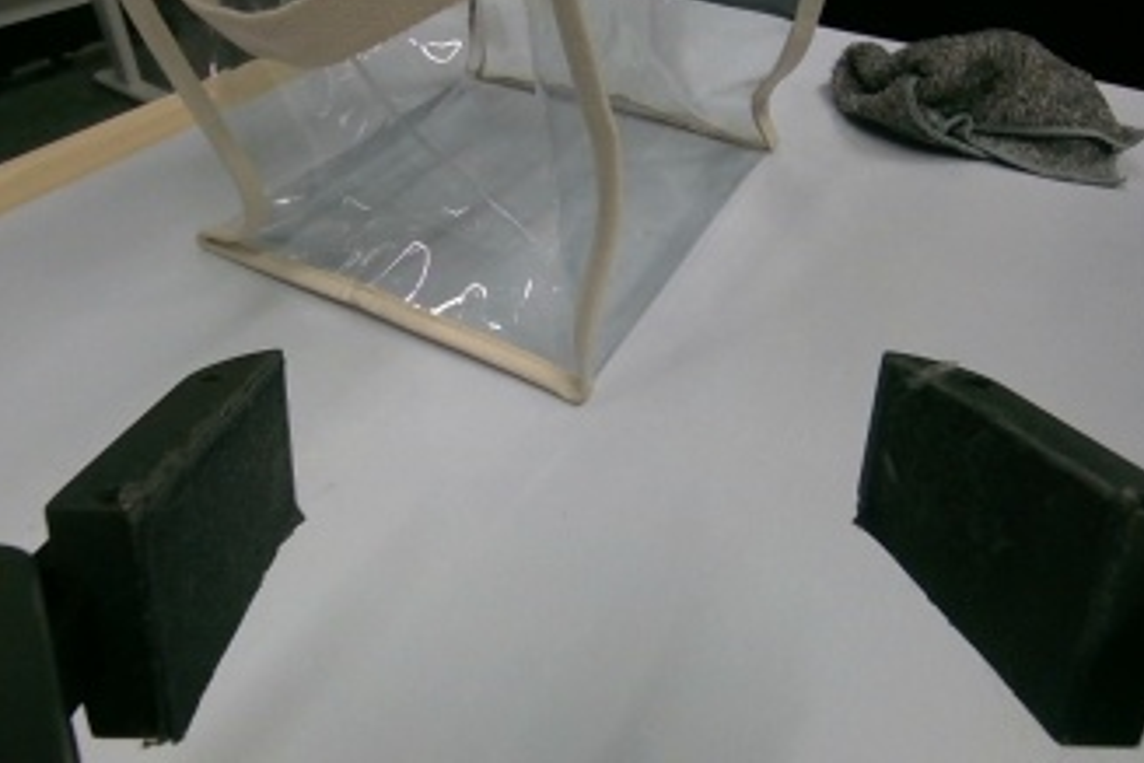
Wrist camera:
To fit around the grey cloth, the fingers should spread 7.8cm.
